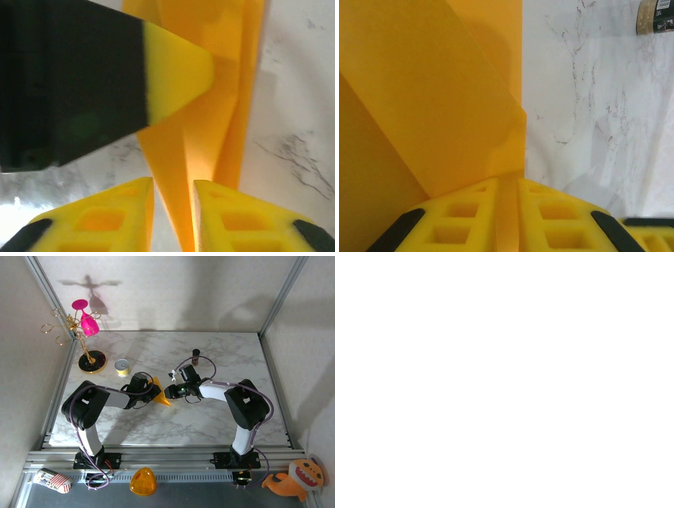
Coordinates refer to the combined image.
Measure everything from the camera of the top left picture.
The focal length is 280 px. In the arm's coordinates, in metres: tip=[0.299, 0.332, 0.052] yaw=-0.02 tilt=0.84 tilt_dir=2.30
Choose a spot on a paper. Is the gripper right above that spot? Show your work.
Paper: pixel (200, 20)
Going straight down, the gripper lands at: (226, 176)
Gap right in the picture ~ -0.006 m
Gap up in the picture ~ 0.071 m
Picture right, in the arm's axes = (cos(yaw), sin(yaw)) = (cos(-0.02), sin(-0.02)) = (1.000, -0.020)
Picture up, in the arm's axes = (-sin(yaw), cos(yaw)) = (0.020, 1.000)
Move = gap right * picture right + gap up * picture up = -0.006 * (1.000, -0.020) + 0.071 * (0.020, 1.000) = (-0.005, 0.071) m
Target = tip + move = (0.299, 0.332) + (-0.005, 0.071) = (0.294, 0.403) m
Distance to move = sqrt((-0.005)**2 + 0.071**2) = 0.071 m
Lined up (within 0.02 m)? 0.071 >= 0.02, so no
